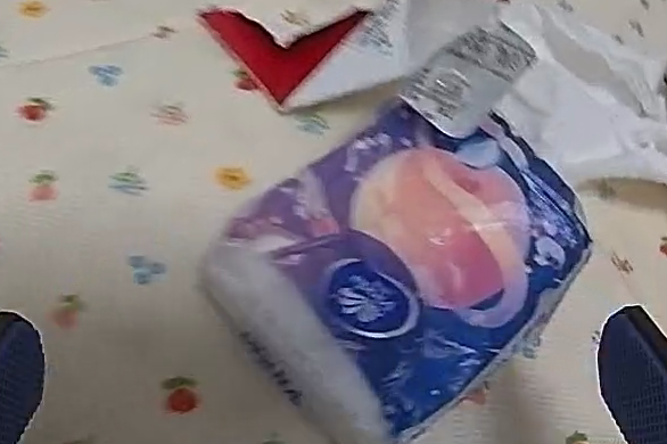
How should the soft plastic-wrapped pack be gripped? Gently, without crushing it
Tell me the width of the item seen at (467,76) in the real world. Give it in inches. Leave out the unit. 0.7
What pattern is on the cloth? The cream cloth has small, colorful fruit and plant motifs scattered over it.
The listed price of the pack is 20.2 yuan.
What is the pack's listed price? 20.2 yuan
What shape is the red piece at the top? A V shape, like a checkmark
